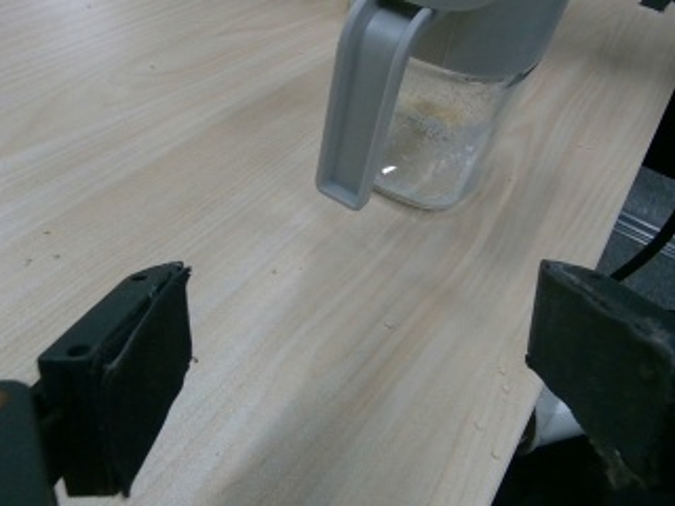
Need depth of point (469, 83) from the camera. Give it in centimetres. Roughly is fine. 16
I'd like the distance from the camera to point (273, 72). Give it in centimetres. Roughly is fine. 28
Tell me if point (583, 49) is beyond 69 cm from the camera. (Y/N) N.
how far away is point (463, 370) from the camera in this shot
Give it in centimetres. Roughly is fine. 16
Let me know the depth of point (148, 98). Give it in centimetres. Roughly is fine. 25
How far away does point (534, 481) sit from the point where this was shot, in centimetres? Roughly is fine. 22
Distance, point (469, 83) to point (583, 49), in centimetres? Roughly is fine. 25
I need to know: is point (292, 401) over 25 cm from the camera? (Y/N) N.
